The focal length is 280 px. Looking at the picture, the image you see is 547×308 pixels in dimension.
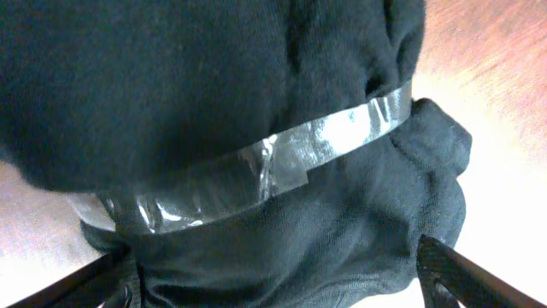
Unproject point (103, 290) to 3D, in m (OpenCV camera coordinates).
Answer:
(-0.041, 0.034, 0.067)

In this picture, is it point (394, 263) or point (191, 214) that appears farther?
point (394, 263)

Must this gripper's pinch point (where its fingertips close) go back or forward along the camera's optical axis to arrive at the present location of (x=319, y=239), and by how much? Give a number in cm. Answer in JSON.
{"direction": "forward", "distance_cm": 2.7}

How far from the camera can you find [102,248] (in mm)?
96

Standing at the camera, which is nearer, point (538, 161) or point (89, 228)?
point (89, 228)

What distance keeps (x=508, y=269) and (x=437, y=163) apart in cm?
13.7

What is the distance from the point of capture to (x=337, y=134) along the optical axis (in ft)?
0.348

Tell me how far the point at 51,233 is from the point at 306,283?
0.100 meters

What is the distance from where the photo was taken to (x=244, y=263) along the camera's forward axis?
0.361ft

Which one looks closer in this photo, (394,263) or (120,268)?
(120,268)

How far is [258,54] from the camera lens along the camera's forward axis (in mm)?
92

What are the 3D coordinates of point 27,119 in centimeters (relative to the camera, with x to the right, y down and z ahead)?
(-6.9, -1.0, 7.8)

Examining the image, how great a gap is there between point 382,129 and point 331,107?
0.026 metres

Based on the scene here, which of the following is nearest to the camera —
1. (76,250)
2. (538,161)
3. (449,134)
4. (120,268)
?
(120,268)

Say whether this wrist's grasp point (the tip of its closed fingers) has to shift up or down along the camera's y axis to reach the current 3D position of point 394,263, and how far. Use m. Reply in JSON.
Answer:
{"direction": "down", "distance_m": 0.019}

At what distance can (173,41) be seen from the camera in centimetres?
8.4

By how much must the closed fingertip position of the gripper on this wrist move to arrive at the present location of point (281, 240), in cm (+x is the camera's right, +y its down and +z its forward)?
(0.4, 0.0, 1.7)

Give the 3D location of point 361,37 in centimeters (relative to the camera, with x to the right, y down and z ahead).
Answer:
(3.2, -4.0, 9.6)

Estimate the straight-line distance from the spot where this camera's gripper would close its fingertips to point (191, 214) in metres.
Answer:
0.032

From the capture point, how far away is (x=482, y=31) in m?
0.115

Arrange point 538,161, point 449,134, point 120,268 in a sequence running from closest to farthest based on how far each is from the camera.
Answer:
point 120,268 < point 449,134 < point 538,161

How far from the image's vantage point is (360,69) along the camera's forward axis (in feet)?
0.330

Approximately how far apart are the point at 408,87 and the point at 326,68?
0.038 metres

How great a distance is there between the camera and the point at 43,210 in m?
0.087

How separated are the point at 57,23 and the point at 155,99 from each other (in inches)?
1.20

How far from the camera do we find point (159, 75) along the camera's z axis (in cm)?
8.6
